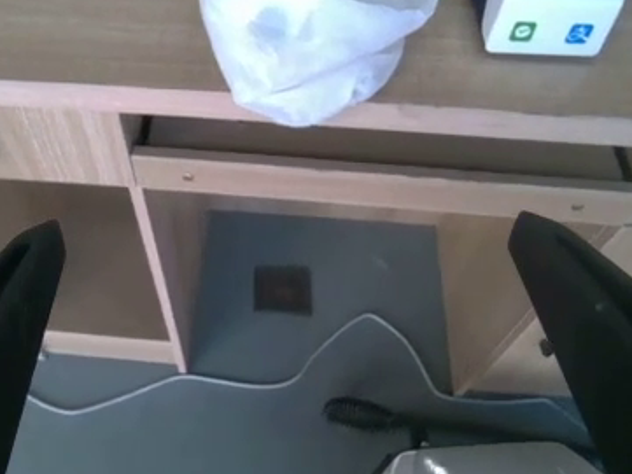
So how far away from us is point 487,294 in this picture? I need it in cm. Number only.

96.7

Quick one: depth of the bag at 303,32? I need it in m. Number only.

0.403

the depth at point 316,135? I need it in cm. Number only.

57.6

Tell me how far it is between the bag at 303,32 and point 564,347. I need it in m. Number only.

0.331

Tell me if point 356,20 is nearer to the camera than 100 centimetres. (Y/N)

Y.

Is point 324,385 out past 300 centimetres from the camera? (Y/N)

N.

